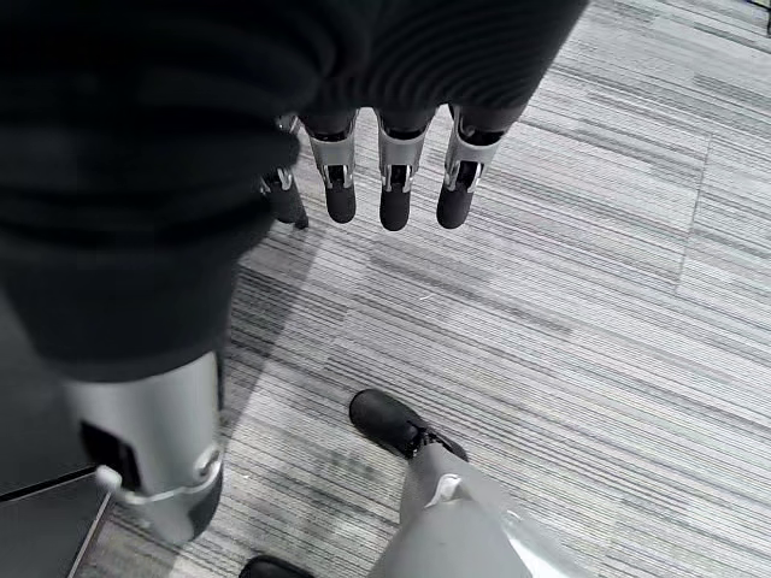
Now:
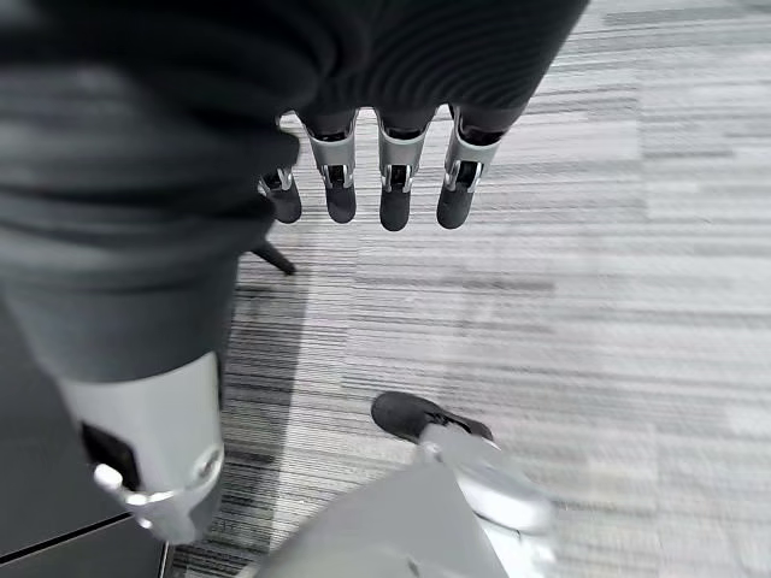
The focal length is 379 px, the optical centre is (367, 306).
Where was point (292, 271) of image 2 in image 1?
[304, 226]
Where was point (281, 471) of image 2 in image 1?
[232, 438]
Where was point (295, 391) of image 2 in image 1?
[272, 358]
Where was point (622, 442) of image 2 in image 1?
[587, 502]
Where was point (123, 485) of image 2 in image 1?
on the gripper
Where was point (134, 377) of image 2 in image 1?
on the gripper
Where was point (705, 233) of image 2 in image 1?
[721, 325]
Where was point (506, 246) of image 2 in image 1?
[536, 275]
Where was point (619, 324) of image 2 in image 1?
[619, 388]
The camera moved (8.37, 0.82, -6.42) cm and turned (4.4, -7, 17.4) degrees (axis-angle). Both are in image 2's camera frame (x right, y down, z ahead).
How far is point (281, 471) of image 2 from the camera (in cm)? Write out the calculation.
Match in image 1: (232, 438)
Lens distortion: small
Without the rotation = (232, 438) rotated by (-4.4, 7, -17.4) degrees = (328, 495)
Shift in x = 328 - 281 = 47 px
Pixels from centre = 328 - 367 = -39 px
Depth = (focal length * move right - pixels from centre * move ahead) / shift = (379 * 8.37 - (-39) * (-6.42)) / 47 = (3172.23 - 250.38) / 47 = 2921.85 / 47 = 62.2 cm
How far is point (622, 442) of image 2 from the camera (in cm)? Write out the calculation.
Match in image 1: (587, 502)
Lens distortion: small
Without the rotation = (587, 502) rotated by (-4.4, 7, -17.4) degrees = (726, 467)
Shift in x = 726 - 622 = 104 px
Pixels from centre = 726 - 367 = 359 px
Depth = (focal length * move right - pixels from centre * move ahead) / shift = (379 * 8.37 - 359 * (-6.42)) / 104 = (3172.23 - (-2304.78)) / 104 = 5477.01 / 104 = 52.7 cm
